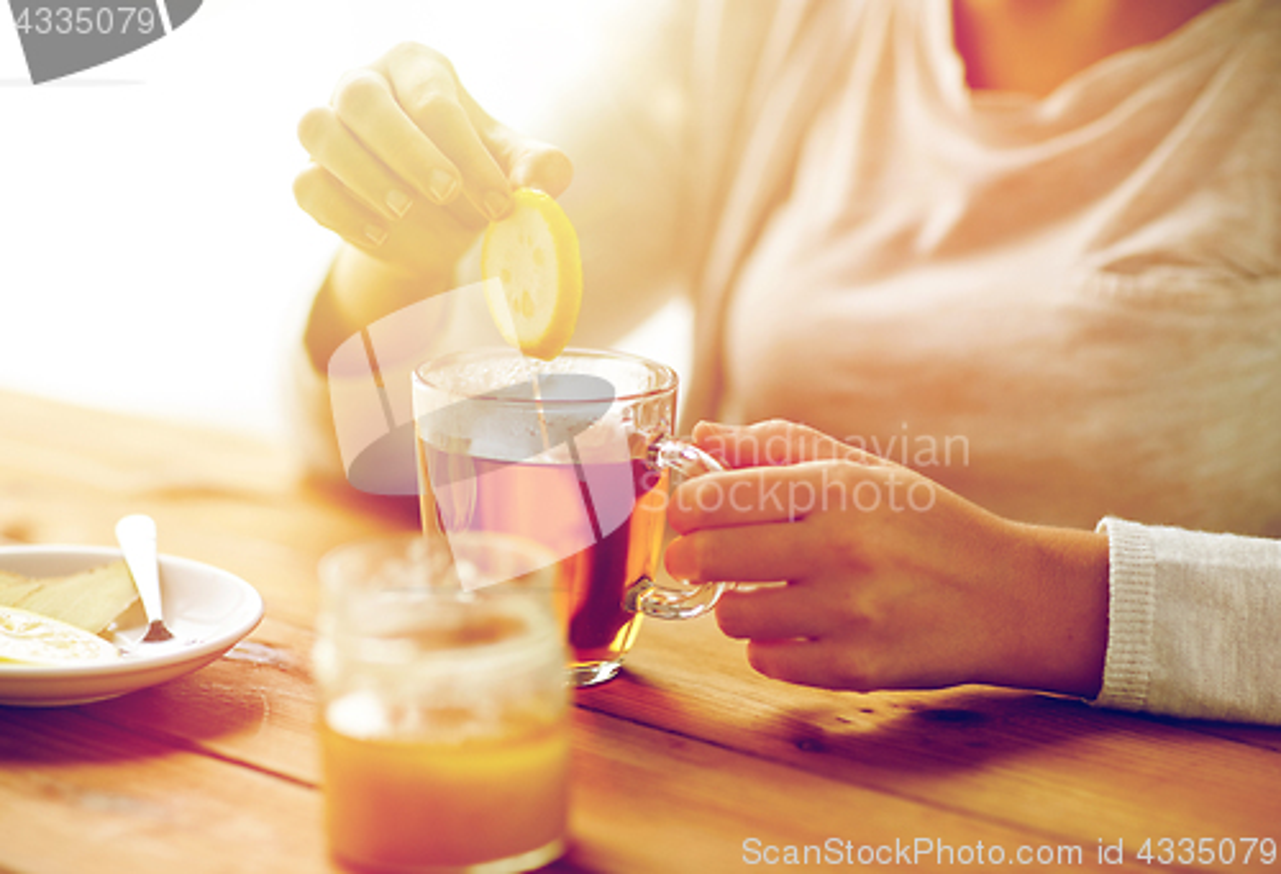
* **camera range to the cup handle (mm):** 497
* **measured depth of the lemon slice at <534, 275> (mm):** 512
* **farther from camera (the knitted cuff vs the spot at <541, 688>):** knitted cuff
* **estimated depth of the metal spoon (mm):** 506
